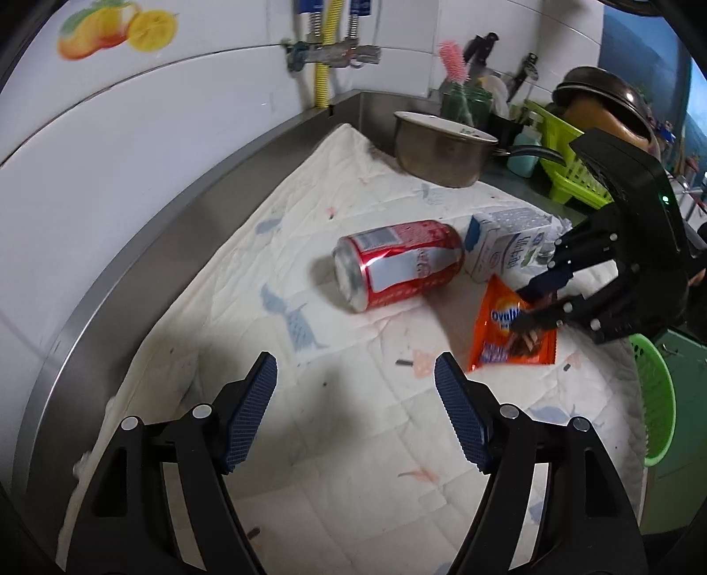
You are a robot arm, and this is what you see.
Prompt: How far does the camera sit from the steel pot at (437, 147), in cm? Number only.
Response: 36.3

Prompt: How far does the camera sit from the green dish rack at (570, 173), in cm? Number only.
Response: 39.2

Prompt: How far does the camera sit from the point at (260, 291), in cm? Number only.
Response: 25.4

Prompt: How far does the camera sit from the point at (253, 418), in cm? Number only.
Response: 8.4

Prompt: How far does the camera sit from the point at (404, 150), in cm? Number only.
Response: 40.0

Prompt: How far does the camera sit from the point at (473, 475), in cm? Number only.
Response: 15.3

